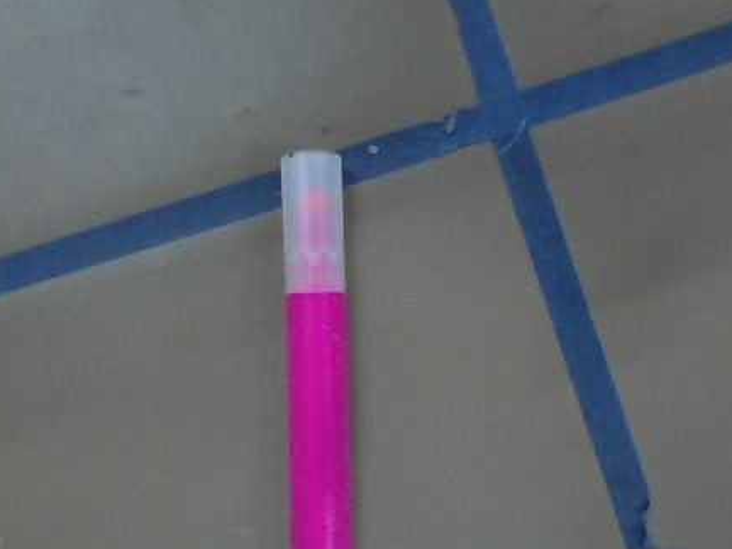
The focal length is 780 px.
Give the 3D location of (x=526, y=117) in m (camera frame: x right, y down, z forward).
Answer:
(0.042, -0.041, 0.205)

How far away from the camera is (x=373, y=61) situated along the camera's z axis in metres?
0.208

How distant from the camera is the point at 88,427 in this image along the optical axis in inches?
8.12

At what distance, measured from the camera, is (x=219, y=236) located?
208 millimetres

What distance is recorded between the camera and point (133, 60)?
212 millimetres

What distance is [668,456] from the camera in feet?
0.651

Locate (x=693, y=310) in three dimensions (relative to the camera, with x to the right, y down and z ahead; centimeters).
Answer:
(8.3, 0.9, 20.0)

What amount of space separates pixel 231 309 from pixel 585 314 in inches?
3.61

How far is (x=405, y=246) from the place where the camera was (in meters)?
0.205

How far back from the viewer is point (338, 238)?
0.199 metres

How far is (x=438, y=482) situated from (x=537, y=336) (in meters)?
0.045

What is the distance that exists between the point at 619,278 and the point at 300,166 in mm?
86

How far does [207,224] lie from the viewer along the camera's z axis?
8.19 inches

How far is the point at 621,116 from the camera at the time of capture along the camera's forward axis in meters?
0.204

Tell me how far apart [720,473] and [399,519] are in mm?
82

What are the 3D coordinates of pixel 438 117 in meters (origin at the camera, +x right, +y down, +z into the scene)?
(0.019, -0.041, 0.207)

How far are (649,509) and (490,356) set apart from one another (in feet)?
0.180

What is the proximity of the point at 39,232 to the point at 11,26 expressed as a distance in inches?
2.29
